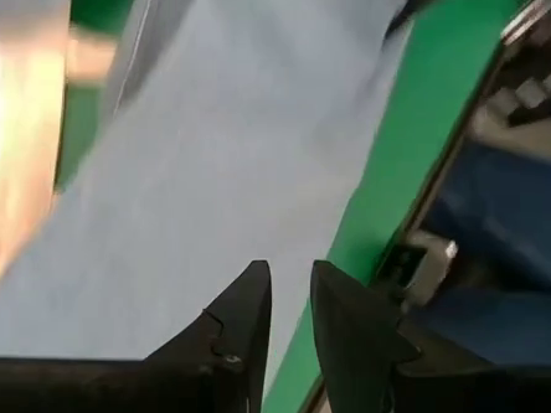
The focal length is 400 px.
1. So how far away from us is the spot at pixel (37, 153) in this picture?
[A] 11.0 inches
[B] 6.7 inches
A
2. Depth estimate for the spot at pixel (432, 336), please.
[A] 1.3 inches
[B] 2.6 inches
B
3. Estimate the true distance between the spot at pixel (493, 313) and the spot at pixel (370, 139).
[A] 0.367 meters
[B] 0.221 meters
A
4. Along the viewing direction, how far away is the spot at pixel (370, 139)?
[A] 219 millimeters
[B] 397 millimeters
B
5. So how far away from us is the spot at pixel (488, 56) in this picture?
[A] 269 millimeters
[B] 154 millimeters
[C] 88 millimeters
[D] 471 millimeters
D
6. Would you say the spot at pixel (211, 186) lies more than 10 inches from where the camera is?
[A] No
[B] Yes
B
